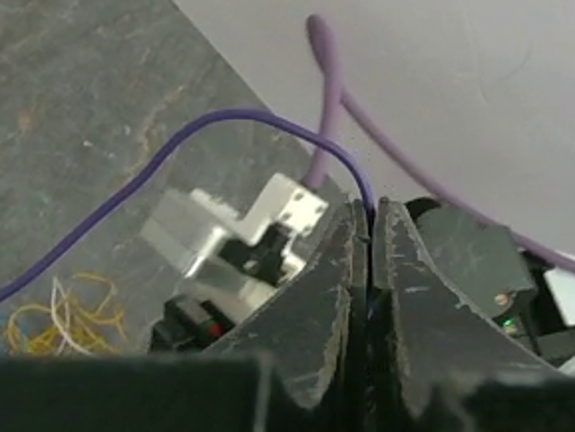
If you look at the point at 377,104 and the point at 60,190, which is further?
the point at 377,104

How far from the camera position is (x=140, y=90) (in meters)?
0.812

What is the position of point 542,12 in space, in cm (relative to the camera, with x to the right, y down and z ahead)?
(25.1, -20.0, 73.3)

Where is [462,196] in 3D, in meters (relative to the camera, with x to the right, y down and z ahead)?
(0.200, -0.023, 0.879)

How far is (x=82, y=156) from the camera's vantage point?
2.397 ft

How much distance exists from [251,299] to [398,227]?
19.1 centimetres

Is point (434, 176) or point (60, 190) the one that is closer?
point (60, 190)

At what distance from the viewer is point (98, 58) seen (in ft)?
2.638

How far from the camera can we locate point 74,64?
2.574ft

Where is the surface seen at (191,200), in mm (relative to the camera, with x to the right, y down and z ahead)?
(-37, -7, 319)

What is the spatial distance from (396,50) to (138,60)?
10.89 inches

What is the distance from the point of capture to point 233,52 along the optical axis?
93.5 centimetres

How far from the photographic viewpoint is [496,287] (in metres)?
0.342

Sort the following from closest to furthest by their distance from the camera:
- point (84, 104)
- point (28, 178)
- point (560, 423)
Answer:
1. point (560, 423)
2. point (28, 178)
3. point (84, 104)

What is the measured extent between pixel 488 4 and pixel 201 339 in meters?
0.545

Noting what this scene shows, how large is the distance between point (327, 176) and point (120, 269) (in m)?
0.296

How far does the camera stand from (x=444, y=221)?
1.147 feet

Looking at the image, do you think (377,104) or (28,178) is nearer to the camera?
(28,178)

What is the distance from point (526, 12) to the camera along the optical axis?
29.21 inches

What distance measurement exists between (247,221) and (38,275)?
1.277 feet

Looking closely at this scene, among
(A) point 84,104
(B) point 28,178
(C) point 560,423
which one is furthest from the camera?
(A) point 84,104

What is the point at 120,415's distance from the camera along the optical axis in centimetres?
3.5

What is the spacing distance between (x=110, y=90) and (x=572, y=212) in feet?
1.622
